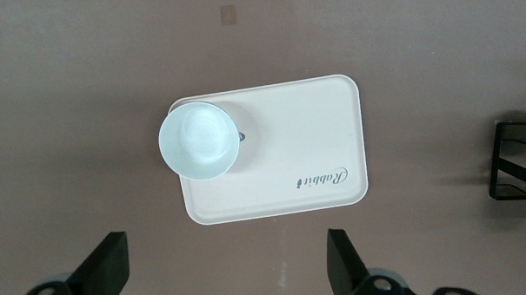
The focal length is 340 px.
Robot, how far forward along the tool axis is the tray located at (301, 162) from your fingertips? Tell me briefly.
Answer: Roughly 388 mm ahead of the tips.
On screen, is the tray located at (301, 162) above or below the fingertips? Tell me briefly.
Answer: The tray located at (301, 162) appears above the fingertips in the photo.
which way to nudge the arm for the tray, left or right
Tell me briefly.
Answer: Pretty sure it's right.
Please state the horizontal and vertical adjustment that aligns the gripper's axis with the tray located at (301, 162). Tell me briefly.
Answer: Move the gripper 93 mm right and 60 mm down.
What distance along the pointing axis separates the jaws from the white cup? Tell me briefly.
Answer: I'd say 370 mm.
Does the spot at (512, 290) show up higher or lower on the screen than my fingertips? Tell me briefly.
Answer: The spot at (512, 290) is lower in the photo.
